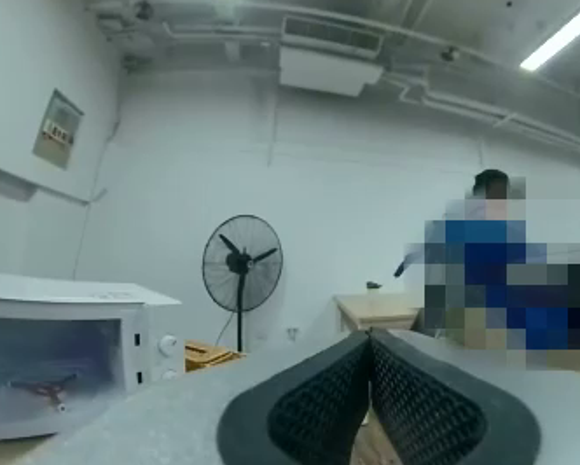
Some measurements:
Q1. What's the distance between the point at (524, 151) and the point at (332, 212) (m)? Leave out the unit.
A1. 3.03

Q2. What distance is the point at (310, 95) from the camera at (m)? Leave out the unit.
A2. 2.70

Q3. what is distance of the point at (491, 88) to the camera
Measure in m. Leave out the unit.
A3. 2.42

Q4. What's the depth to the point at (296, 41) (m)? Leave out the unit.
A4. 1.98

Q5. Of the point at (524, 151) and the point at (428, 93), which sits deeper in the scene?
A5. point at (524, 151)

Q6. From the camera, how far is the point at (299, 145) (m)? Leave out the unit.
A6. 2.65

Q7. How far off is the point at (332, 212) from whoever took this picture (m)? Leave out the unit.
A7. 2.59

